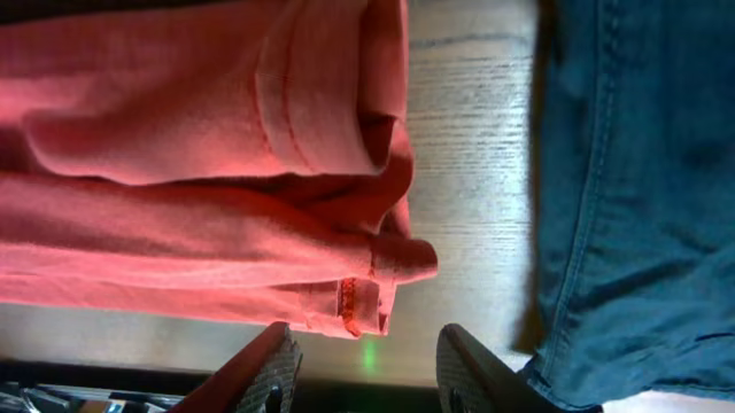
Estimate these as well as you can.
**Question:** In the left-right direction, how far is the navy garment at 636,240 from the fingers?
**Answer:** 6.9 centimeters right

**Question:** What is the remaining forward travel for the fingers to reach the navy garment at 636,240?
**Answer:** about 1.0 centimeters

**Question:** Determine the vertical component, in the gripper camera image, of the navy garment at 636,240's offset from the gripper's pointing line.
**Answer:** 2.4 centimeters up

